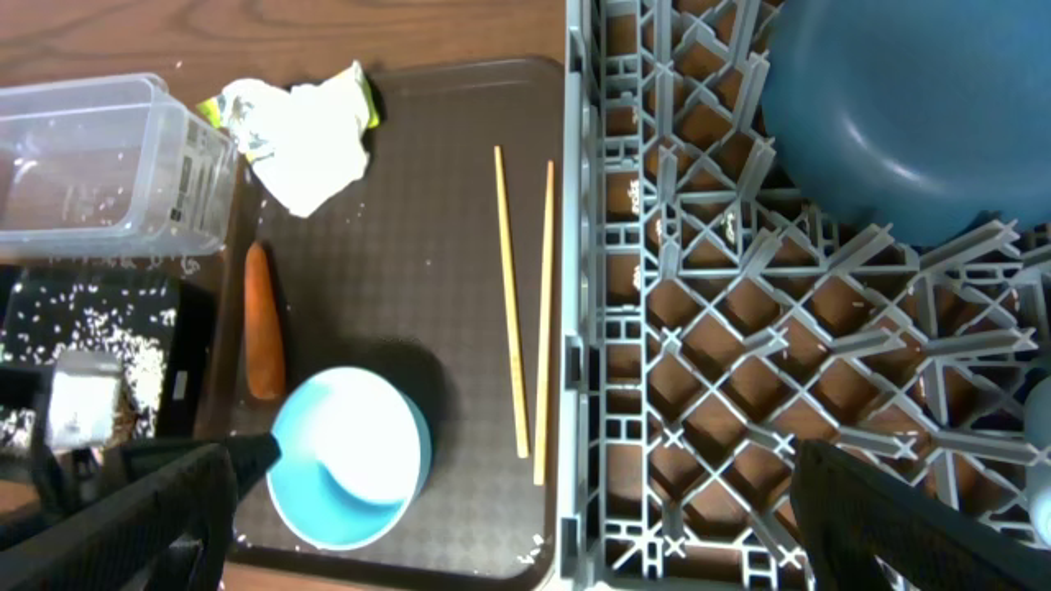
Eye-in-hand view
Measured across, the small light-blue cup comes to 11.7 cm.
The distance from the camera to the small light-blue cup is 40.7 cm.
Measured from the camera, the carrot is 42.4 cm away.
